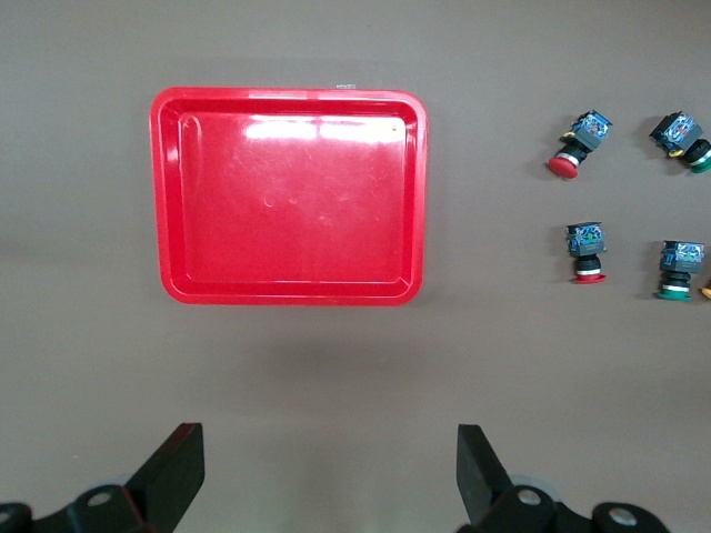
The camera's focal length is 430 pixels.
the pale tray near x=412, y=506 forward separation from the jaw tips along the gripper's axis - no pale tray in view
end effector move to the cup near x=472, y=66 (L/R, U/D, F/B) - not found
